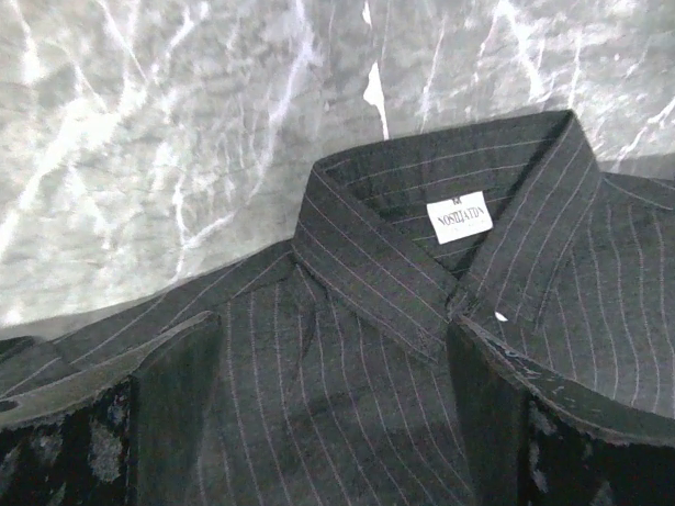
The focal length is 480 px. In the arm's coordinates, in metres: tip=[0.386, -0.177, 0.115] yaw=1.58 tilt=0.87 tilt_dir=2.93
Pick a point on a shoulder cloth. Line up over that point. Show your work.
Shoulder cloth: pixel (327, 374)
Going straight down, the gripper lands at: (295, 293)
Offset right in the picture: about 0.018 m
Offset up in the picture: about -0.044 m
Picture right, in the arm's axes = (cos(yaw), sin(yaw)) = (cos(1.58), sin(1.58)) = (-0.009, 1.000)
Picture up, in the arm's axes = (-sin(yaw), cos(yaw)) = (-1.000, -0.009)
Move = offset right * picture right + offset up * picture up = 0.018 * (-0.009, 1.000) + (-0.044) * (-1.000, -0.009) = (0.044, 0.018) m
New position = tip + move = (0.386, -0.177) + (0.044, 0.018) = (0.430, -0.159) m
Length of the move = sqrt(0.044^2 + 0.018^2) = 0.048 m
Lined up before moving (within 0.02 m)? 0.048 >= 0.02, so no
